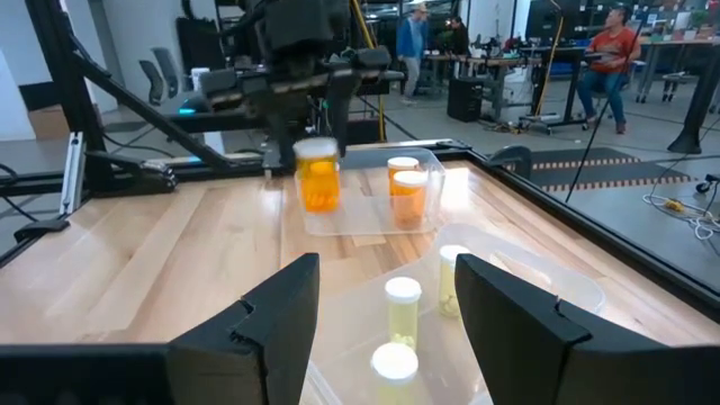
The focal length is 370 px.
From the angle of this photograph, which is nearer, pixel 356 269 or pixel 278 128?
pixel 278 128

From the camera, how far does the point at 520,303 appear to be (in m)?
0.074

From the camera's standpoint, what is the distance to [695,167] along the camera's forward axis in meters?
3.682

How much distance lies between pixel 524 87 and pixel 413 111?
148.7 cm

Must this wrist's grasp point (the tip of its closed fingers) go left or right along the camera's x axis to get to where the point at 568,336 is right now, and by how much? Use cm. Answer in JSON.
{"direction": "right", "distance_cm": 2.5}

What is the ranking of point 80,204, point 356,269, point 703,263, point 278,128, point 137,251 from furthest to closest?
1. point 703,263
2. point 80,204
3. point 137,251
4. point 356,269
5. point 278,128

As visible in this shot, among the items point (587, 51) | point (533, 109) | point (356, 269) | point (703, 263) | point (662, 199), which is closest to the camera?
point (356, 269)

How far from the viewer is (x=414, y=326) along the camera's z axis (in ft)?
0.939

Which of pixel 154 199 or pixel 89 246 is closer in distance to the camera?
pixel 89 246

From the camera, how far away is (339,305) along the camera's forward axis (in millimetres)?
298

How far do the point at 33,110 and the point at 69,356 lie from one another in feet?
17.906

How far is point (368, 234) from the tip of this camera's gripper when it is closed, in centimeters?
39.5

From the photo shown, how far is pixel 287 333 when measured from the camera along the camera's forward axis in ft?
0.239

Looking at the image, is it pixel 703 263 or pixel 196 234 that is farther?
pixel 703 263

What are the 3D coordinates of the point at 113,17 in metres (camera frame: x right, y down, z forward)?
(-3.074, -2.371, 4.566)

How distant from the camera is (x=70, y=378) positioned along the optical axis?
0.118ft

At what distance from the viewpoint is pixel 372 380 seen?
0.282 meters

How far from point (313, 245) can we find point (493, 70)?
4977 millimetres

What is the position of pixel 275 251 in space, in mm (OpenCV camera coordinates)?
(-104, 59, 468)

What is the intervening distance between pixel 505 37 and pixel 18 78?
580.8 cm

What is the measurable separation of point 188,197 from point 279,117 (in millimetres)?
358

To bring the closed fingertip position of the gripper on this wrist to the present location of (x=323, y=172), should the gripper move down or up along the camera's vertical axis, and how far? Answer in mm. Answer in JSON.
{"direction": "up", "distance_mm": 59}

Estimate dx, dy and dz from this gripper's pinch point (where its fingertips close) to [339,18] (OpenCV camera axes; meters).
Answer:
(-0.026, -0.188, 0.221)

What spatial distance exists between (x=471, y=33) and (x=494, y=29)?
11.30 inches

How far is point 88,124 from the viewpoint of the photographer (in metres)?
0.588

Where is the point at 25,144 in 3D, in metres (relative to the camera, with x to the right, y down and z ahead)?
(-3.564, -0.651, 3.894)

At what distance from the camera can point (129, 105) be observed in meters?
0.622
